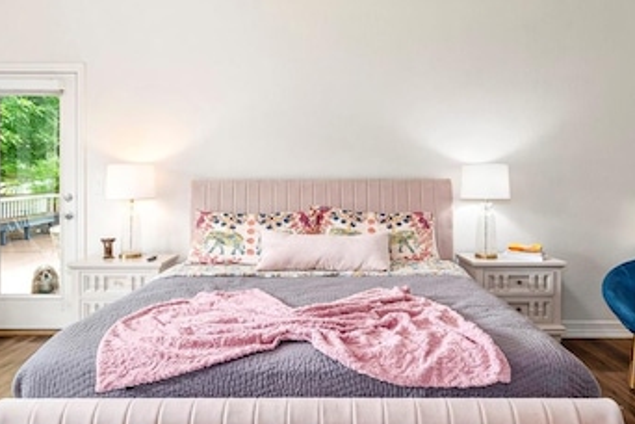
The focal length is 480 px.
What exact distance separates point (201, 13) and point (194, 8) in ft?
0.23

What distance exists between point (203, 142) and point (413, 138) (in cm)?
163

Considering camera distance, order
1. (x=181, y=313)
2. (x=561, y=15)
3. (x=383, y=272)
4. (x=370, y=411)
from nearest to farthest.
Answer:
1. (x=370, y=411)
2. (x=181, y=313)
3. (x=383, y=272)
4. (x=561, y=15)

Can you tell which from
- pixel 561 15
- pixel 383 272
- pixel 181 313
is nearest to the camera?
pixel 181 313

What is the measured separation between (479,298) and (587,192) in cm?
192

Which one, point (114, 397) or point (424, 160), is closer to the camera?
point (114, 397)

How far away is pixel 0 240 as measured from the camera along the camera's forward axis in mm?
3810

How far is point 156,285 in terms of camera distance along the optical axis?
2.71 m

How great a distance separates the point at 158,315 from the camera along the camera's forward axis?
2113 mm

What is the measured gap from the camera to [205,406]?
62.8 inches

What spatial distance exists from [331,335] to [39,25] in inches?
135

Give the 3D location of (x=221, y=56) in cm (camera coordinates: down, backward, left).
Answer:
(-121, -365, 74)

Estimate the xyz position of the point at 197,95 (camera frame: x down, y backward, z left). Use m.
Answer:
(-0.91, -3.68, 0.93)

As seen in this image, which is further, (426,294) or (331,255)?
(331,255)

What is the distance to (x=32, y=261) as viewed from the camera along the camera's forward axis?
3.84 meters

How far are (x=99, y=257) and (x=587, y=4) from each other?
13.5ft

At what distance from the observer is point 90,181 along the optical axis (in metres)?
3.77

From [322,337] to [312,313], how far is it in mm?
285

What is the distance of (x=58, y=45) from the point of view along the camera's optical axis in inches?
144

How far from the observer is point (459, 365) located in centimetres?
168

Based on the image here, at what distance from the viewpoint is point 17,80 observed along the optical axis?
3671mm

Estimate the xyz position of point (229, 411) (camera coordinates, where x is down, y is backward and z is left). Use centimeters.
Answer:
(62, -159, 28)

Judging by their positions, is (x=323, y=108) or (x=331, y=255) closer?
(x=331, y=255)
